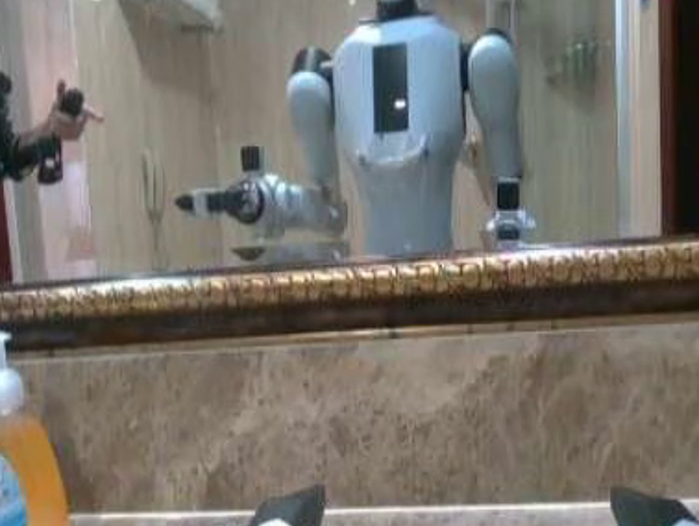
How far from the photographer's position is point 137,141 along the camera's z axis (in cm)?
256.3

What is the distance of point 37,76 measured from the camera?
226.2cm

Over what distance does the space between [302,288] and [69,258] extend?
6.493ft

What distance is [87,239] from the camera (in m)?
2.310

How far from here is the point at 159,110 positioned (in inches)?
107.72

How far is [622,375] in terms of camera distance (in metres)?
0.496

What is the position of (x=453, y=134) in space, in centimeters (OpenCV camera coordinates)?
(22.6, -20.5, 128.1)

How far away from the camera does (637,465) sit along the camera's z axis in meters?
0.498

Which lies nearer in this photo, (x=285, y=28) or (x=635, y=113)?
(x=635, y=113)

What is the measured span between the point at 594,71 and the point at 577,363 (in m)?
2.278

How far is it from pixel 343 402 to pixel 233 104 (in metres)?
2.748

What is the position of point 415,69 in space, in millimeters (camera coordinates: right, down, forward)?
(139, -299, 1260)

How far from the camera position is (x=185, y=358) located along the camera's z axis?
1.970 ft

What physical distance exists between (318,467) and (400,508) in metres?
0.082

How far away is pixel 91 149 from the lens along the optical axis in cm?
228.4

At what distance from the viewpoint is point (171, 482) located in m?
0.615

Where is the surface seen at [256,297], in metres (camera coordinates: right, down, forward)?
(-0.082, 0.024, 0.564)

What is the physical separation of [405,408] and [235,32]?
2847 mm

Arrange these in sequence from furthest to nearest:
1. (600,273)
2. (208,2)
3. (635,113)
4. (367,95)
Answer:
(208,2), (635,113), (367,95), (600,273)

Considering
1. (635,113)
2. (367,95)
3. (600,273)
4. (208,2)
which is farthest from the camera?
(208,2)

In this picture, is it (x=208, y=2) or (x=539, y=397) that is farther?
(x=208, y=2)

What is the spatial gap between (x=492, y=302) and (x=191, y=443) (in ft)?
1.018

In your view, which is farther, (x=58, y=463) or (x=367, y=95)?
(x=367, y=95)
